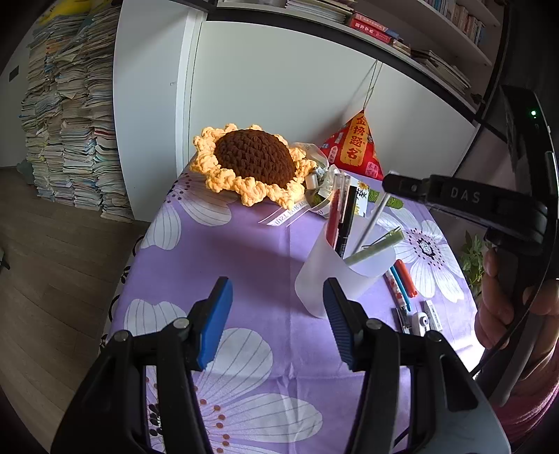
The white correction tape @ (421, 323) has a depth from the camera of 21.8 cm.
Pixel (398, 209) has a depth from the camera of 43.7 cm.
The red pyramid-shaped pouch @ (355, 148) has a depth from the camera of 51.7 cm.
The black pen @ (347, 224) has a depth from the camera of 19.1 cm.
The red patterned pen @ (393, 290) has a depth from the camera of 26.9 cm.
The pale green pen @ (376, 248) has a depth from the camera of 19.0 cm.
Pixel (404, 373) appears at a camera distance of 18.3 cm.
